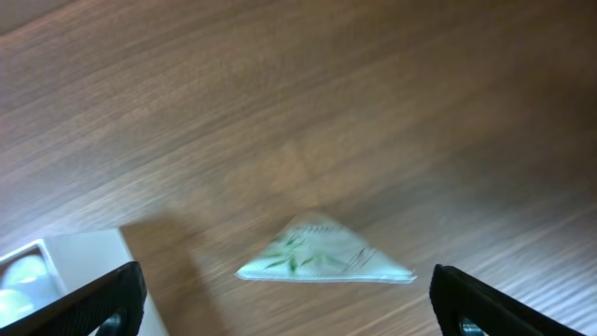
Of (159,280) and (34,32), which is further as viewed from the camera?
(34,32)

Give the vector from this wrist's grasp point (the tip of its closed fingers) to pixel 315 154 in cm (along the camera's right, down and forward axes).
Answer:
(2.3, -4.9, 25.4)

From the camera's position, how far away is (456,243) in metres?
0.34

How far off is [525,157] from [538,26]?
0.537 feet

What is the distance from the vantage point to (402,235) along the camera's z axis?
0.34 meters

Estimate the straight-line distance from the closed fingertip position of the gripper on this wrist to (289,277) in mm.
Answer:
252

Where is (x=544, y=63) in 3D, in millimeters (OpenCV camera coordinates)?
(298, -123, 359)

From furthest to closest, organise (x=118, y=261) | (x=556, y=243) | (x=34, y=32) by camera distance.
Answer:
(x=34, y=32) → (x=556, y=243) → (x=118, y=261)

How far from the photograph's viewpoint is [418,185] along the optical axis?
0.34m

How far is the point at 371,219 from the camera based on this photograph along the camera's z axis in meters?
0.34

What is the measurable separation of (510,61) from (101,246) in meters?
0.50

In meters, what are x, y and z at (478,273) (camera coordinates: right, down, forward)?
(0.202, 0.117, 0.331)

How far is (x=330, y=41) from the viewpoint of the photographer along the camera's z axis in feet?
1.20

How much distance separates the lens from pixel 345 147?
0.35 m

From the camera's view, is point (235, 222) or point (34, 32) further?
point (34, 32)

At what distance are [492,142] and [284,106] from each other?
24.5 cm

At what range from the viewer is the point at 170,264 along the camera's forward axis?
33.6 centimetres

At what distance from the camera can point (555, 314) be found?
0.33m

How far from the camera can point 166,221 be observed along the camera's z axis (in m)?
0.34

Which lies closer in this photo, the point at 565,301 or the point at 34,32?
the point at 565,301

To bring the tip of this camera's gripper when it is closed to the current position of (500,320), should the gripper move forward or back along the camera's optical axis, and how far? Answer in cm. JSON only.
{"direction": "back", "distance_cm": 2.9}

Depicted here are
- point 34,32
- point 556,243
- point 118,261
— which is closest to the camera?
point 118,261

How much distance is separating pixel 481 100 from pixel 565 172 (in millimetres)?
124

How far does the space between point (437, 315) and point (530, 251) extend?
328 mm

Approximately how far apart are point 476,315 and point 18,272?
299 millimetres

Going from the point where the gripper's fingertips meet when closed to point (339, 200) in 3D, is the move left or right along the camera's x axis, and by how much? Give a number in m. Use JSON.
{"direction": "right", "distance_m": 0.049}

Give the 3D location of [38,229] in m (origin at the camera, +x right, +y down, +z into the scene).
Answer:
(-0.294, 0.071, 0.343)
